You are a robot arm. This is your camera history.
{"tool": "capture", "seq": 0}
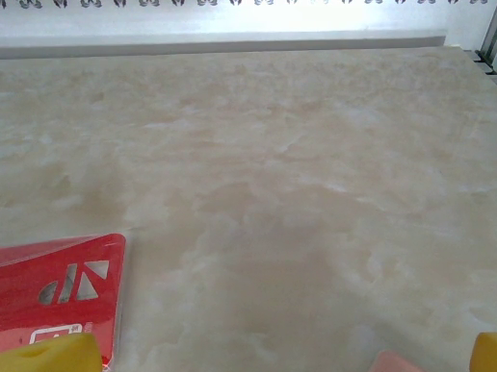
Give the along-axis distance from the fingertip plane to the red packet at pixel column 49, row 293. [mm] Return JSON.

{"answer_mm": 82}

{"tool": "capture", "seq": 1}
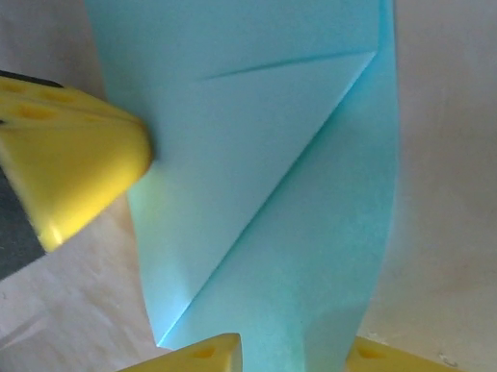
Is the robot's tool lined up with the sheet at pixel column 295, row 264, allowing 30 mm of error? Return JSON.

{"answer": true}

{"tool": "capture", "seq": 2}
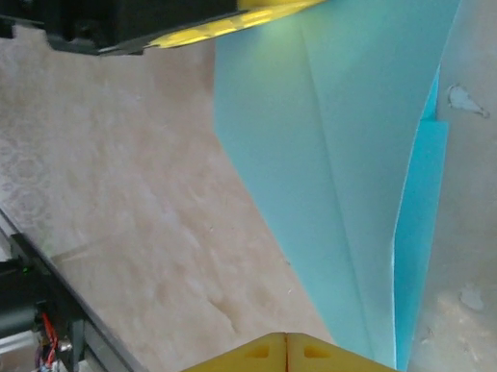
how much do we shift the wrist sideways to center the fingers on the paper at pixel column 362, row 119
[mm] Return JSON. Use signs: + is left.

{"left_mm": -25}

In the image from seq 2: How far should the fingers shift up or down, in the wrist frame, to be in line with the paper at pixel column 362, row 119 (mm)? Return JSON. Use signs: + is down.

{"down_mm": -45}

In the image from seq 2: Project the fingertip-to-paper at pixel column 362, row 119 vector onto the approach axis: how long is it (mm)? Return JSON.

{"answer_mm": 54}

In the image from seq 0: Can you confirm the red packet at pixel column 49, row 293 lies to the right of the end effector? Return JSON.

{"answer": false}

